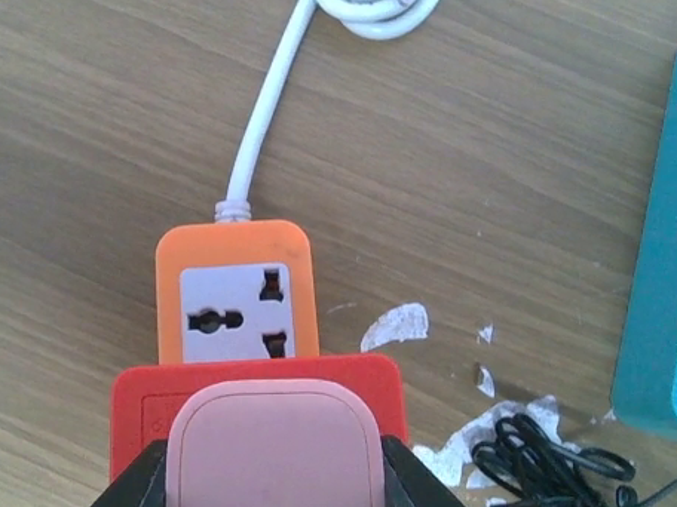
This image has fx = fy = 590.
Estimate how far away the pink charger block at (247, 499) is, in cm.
7.9
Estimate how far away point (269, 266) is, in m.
0.179
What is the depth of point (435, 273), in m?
0.209
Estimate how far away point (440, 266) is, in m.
0.210
